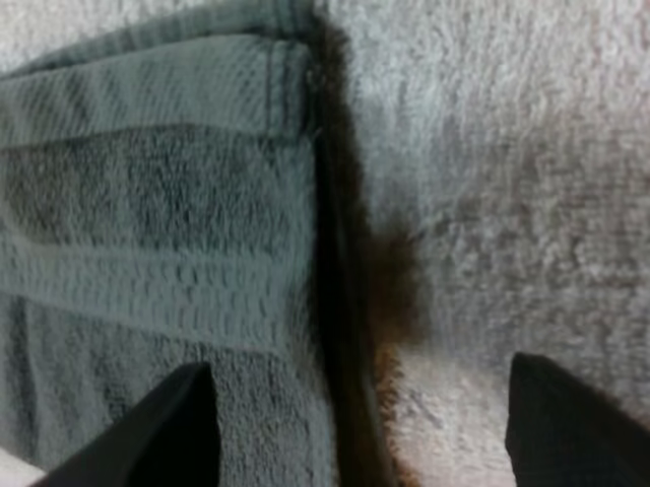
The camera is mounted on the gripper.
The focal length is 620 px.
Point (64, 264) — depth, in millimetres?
Its depth is about 178 mm.
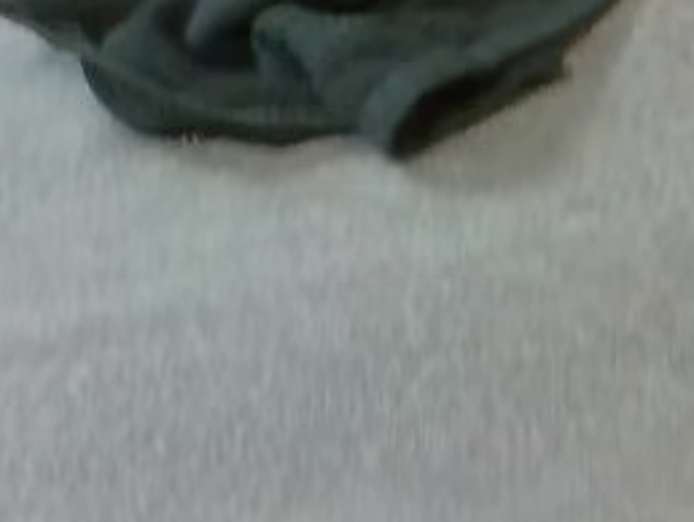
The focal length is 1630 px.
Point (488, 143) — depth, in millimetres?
Its depth is about 622 mm.
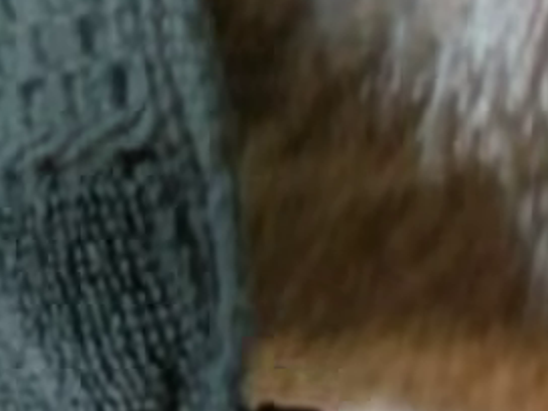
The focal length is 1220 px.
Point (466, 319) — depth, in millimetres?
Its depth is about 132 mm.
